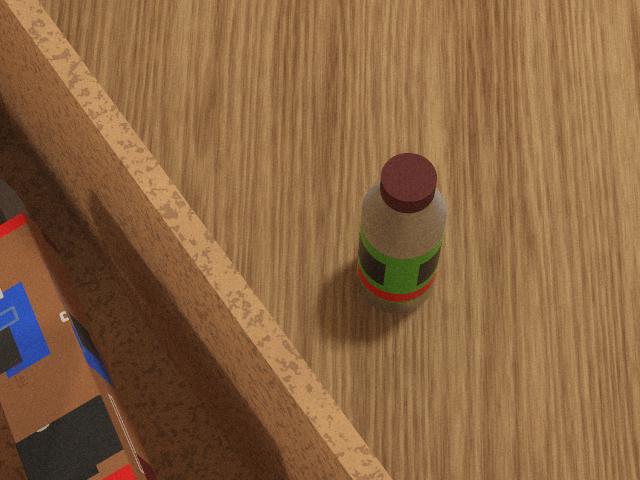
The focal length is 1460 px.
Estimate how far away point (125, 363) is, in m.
0.857
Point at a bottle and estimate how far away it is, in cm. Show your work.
Pixel: (401, 235)
Edges: (360, 229), (442, 236)
Span in pixels = sqrt((442 - 360)**2 + (236 - 229)**2) = 82 px
Actual span ~ 4.6 cm
Depth = focal length * actual span / span in pixels = 1460 * 4.6 / 82 = 81.9 cm
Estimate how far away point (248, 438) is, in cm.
76.9
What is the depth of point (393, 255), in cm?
81.0
